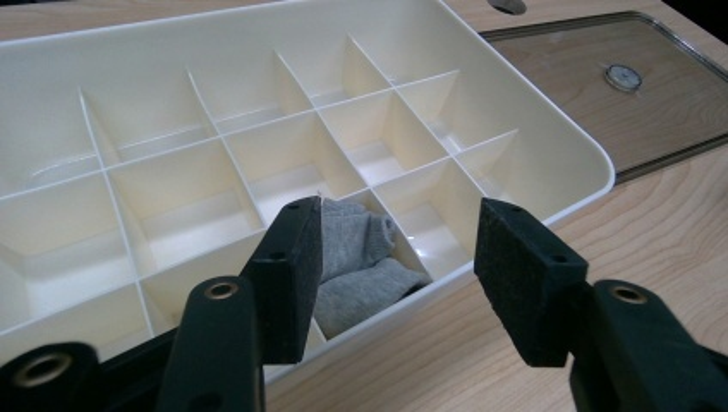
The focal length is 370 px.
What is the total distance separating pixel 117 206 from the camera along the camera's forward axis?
0.175m

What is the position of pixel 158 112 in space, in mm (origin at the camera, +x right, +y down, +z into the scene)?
(-136, -62, 246)

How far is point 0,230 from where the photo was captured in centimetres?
18.1

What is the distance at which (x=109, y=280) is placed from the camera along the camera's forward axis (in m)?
0.201

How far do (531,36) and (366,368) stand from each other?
386mm

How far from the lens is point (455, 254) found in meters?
0.240

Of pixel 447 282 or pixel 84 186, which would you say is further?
pixel 84 186

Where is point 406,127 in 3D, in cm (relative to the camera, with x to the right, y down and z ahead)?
(2.8, -5.3, 25.2)

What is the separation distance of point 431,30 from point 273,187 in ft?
0.539

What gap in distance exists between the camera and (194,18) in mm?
215

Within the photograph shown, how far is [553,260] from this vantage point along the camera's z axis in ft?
0.238

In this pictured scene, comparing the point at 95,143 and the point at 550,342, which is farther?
the point at 95,143

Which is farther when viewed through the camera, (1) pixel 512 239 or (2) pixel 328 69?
(2) pixel 328 69

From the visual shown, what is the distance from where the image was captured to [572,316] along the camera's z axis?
73 mm

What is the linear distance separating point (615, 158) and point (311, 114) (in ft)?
0.859

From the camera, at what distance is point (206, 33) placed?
0.224 meters

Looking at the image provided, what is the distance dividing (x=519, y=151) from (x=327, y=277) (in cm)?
15.6

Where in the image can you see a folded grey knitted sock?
[361, 266]
